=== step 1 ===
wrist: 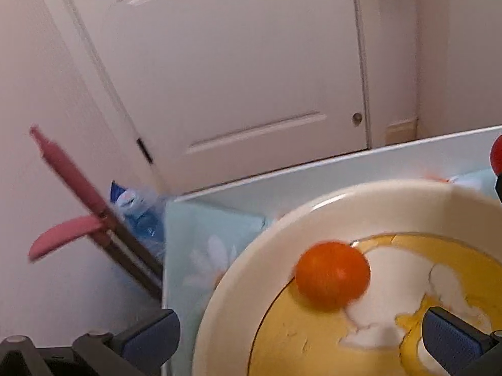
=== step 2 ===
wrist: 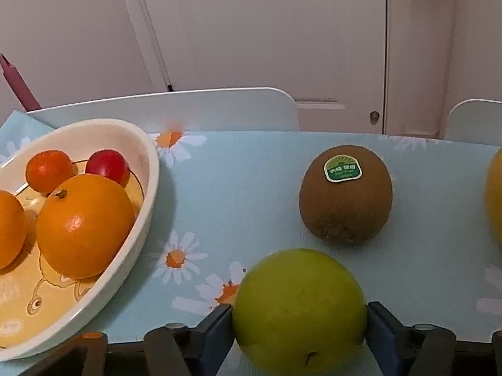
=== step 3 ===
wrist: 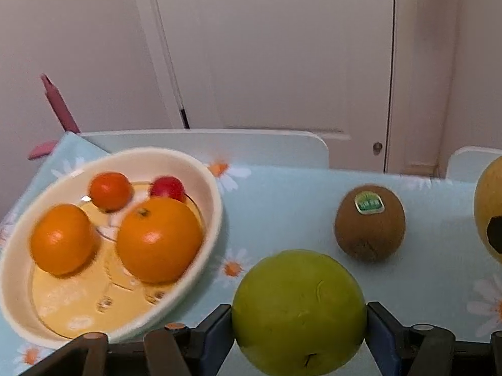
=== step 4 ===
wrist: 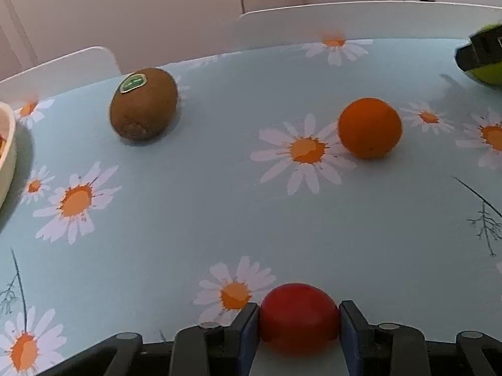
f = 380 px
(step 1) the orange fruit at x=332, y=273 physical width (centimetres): 4.0
